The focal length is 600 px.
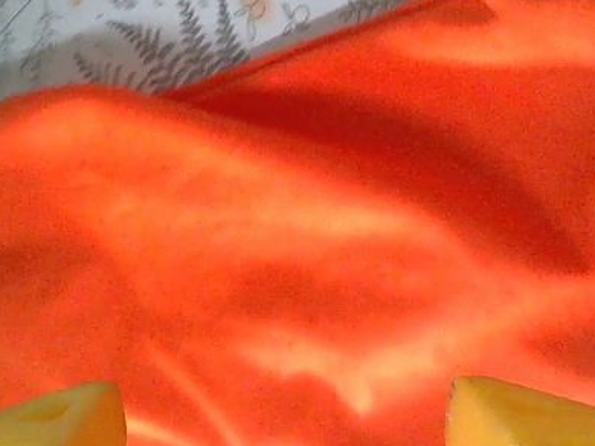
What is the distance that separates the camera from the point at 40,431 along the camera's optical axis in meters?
0.07

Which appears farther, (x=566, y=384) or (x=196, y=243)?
(x=196, y=243)

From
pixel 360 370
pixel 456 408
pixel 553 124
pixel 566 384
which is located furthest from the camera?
pixel 360 370

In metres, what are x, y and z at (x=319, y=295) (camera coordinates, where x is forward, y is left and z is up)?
(0.211, -0.008, -0.025)

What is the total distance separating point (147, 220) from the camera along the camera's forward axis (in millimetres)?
256

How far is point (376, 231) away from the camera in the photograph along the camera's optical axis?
186 mm

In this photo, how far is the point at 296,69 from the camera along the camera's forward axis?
7.80 inches

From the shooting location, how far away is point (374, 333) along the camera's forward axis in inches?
7.96

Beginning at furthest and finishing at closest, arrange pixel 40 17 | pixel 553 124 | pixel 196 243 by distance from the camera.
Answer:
pixel 40 17
pixel 196 243
pixel 553 124

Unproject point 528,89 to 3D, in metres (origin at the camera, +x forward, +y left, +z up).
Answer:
(0.158, -0.061, 0.036)

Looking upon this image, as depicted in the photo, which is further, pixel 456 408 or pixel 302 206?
pixel 302 206

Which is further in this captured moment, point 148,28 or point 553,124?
point 148,28

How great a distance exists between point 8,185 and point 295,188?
179 mm

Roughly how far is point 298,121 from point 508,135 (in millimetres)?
71

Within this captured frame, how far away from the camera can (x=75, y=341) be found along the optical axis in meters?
0.30

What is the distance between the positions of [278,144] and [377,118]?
0.03 metres

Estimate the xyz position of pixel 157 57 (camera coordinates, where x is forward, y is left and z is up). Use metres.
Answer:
(0.249, 0.060, 0.071)

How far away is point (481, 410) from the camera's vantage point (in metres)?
0.08

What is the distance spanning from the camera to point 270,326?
0.23 m

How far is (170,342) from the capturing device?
26.9 cm

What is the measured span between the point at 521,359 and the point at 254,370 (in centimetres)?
10.6

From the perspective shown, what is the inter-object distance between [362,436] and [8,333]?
20.9cm

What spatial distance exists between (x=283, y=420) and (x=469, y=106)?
0.467ft
